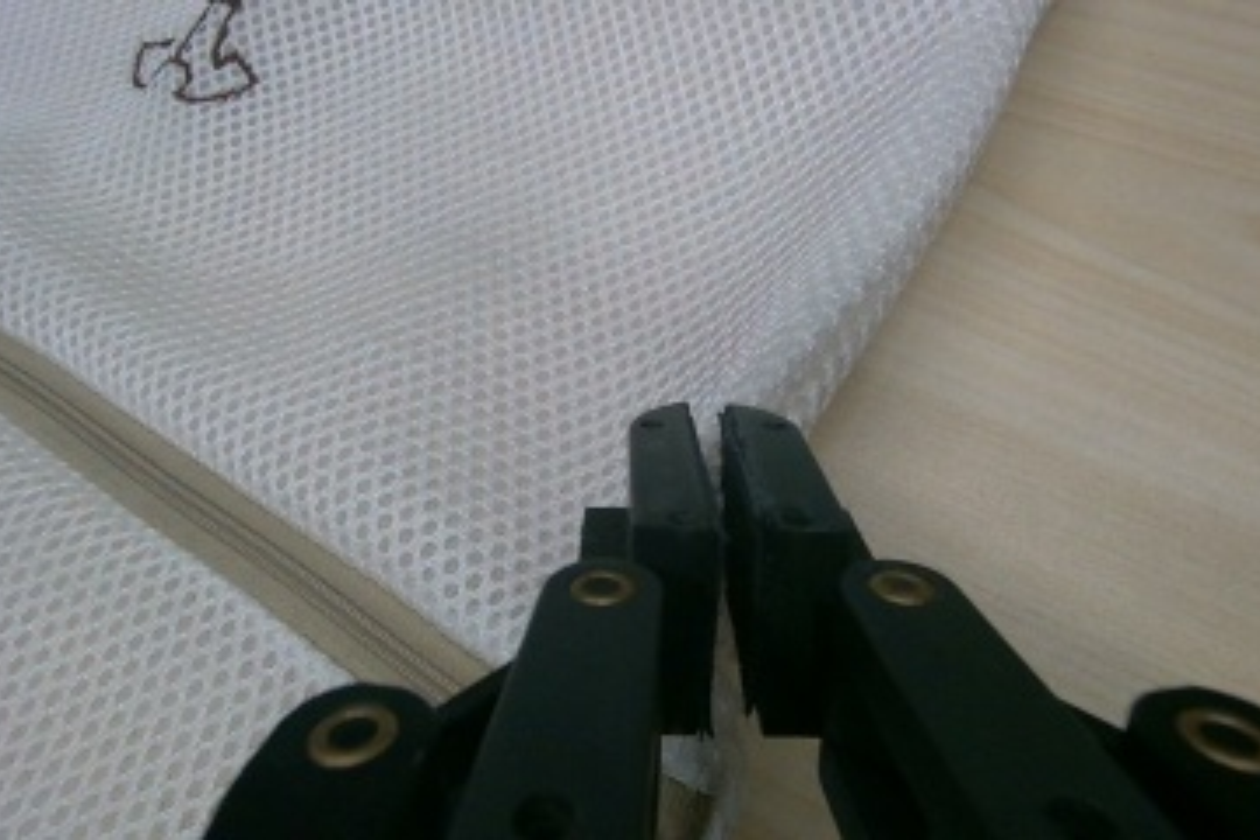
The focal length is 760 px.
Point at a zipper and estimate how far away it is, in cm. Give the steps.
Location: (334, 603)
Endpoints: (154, 524), (200, 462)
Apparent size = sqrt((200 - 154)^2 + (524 - 462)^2) = 77 px
True size: about 1.3 cm
Depth = focal length * true size / apparent size = 760 * 1.3 / 77 = 12.8 cm
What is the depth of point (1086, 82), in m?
0.177
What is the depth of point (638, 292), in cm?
15.5
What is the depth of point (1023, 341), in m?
0.152
